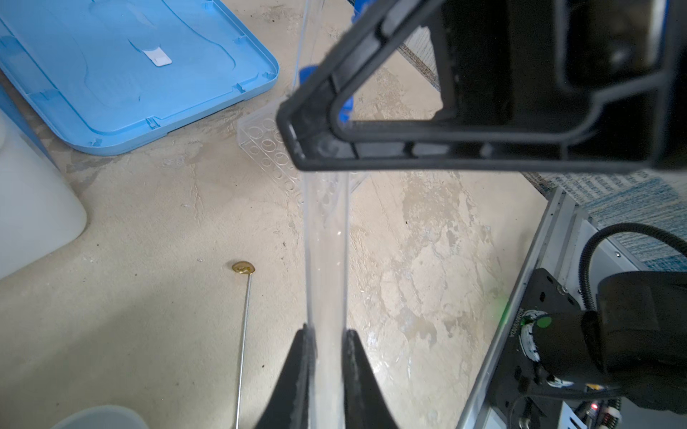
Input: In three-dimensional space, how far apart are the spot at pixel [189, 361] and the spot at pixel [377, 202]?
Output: Close to 9.3 inches.
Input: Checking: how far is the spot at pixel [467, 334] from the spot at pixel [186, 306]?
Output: ~11.2 inches
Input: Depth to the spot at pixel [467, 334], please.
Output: I'd estimate 10.5 inches.
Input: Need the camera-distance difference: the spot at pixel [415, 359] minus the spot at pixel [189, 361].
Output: 2.1 inches more distance.
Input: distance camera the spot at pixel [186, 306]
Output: Close to 7.8 inches.
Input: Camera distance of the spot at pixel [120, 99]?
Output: Around 9.8 inches.
